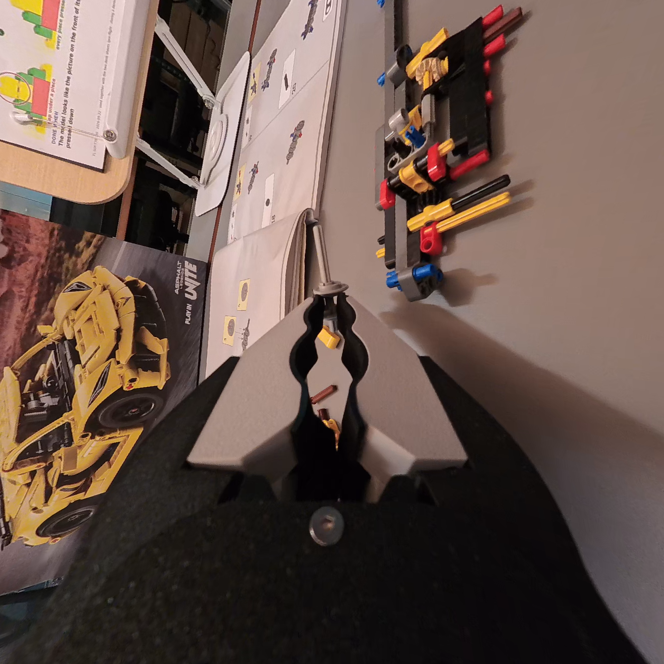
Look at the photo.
Q1. How much farther from the camera is the yellow car at (90, 377) than the grey disc at (330, 286), in cm?
A1. around 18.4 cm

Q2. How much farther from the camera is the white stand at (219, 126) than the point at (517, 421), in cm?
A2. around 33.6 cm

Q3. How much farther from the camera is the point at (72, 19) than the thin grey axle at (320, 248), in cm?
A3. around 15.5 cm

Q4. How much farther from the camera is the open instruction booklet at (287, 144) than the point at (548, 463), in cm?
A4. around 17.0 cm

